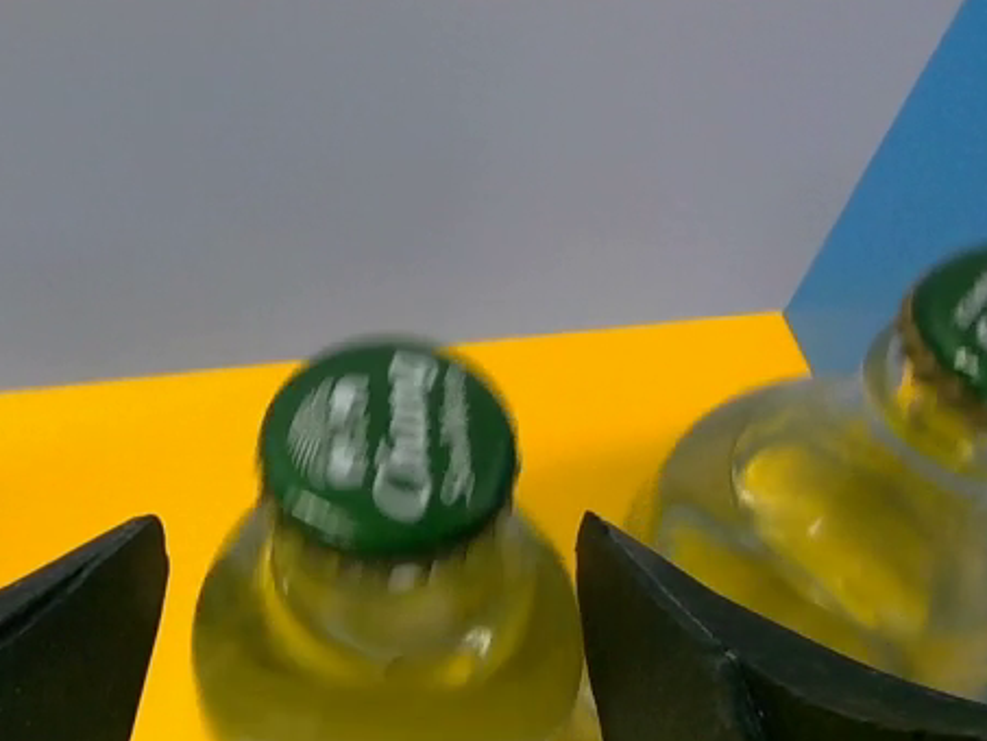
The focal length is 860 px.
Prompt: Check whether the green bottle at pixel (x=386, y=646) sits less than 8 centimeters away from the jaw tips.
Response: yep

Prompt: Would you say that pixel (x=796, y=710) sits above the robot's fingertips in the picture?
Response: nope

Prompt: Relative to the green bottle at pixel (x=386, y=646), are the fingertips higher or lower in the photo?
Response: higher

